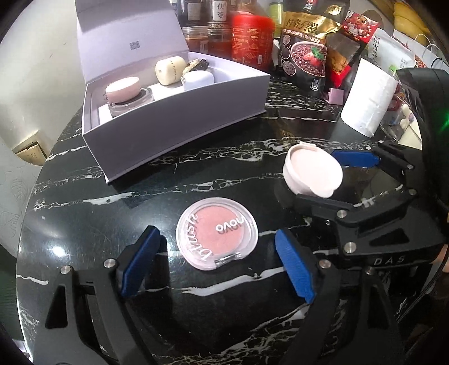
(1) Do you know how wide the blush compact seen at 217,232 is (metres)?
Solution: ~0.058 metres
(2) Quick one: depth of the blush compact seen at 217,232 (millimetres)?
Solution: ~115 millimetres
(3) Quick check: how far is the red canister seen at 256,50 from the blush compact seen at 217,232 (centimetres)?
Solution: ~39.0 centimetres
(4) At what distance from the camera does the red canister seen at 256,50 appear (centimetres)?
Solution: ~30.3 centimetres
